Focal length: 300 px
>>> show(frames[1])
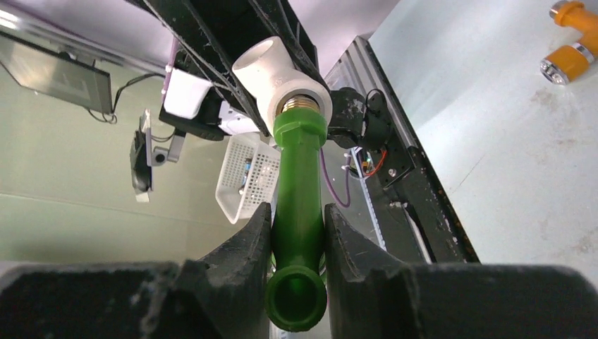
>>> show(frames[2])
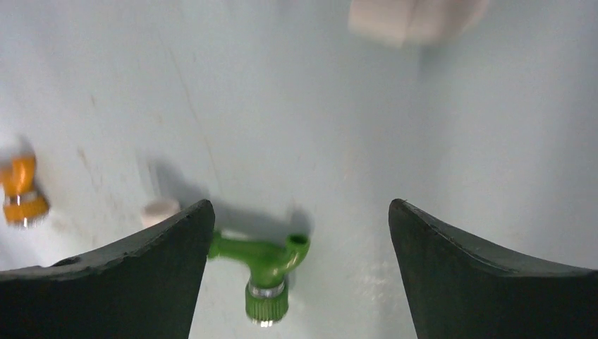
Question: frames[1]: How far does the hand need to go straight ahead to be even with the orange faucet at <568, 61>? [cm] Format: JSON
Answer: {"value_cm": 21.4}

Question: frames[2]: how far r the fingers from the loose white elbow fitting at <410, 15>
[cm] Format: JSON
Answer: {"value_cm": 11.5}

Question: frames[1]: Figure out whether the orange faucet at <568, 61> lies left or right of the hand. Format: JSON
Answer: {"value": "right"}

